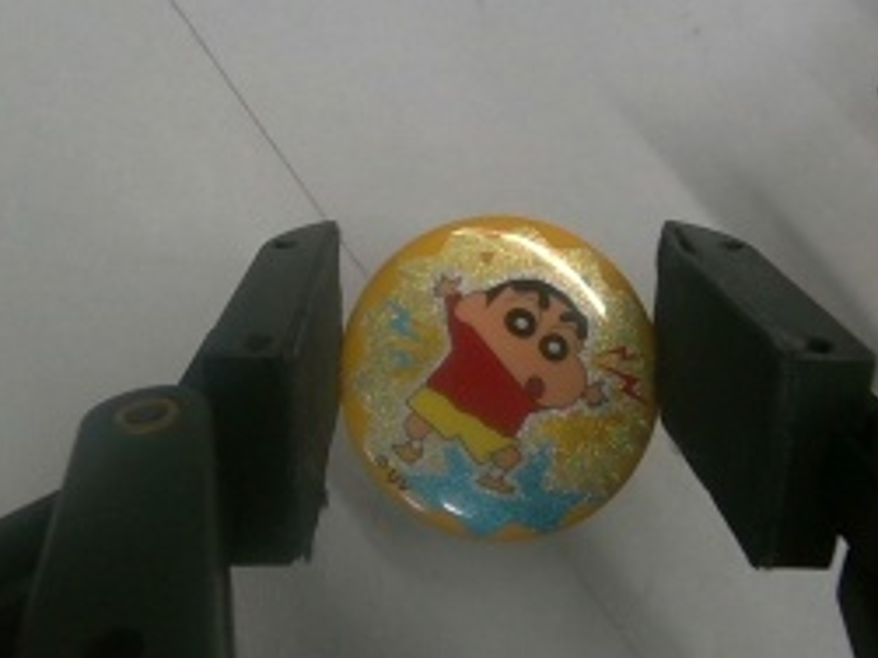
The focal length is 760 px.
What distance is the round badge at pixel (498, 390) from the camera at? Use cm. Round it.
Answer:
8 cm
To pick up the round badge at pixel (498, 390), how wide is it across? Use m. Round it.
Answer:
0.03 m
